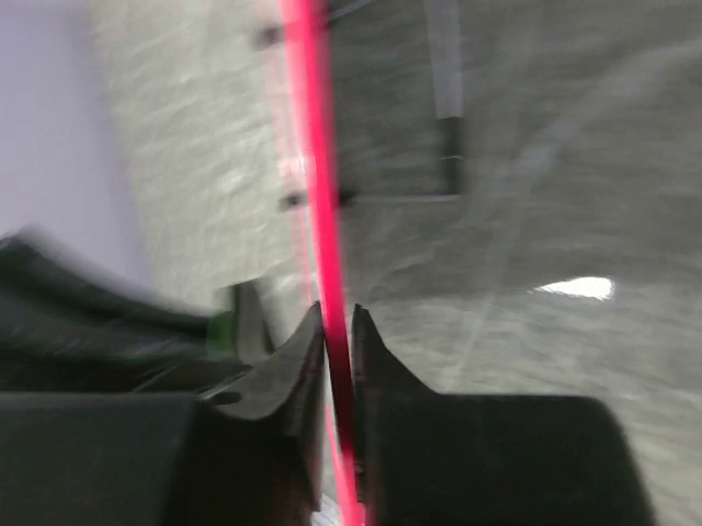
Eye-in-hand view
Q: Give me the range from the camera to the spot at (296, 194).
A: 0.446 metres
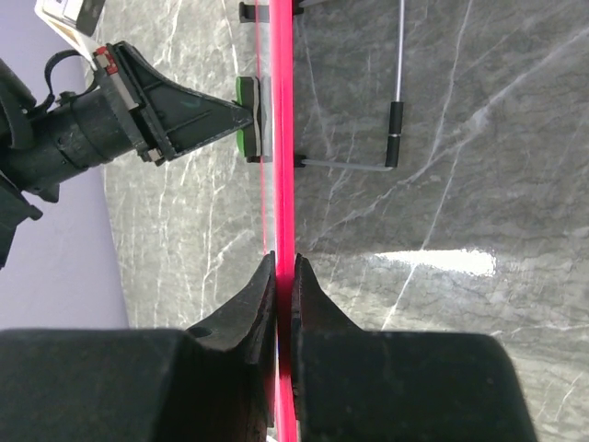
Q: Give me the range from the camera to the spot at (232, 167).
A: 0.467 metres
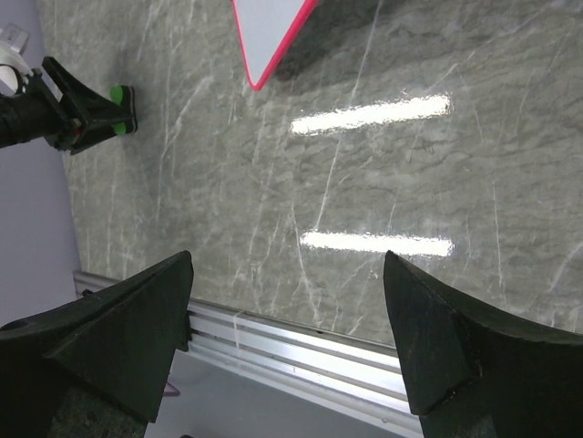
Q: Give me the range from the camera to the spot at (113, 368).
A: 0.087 metres
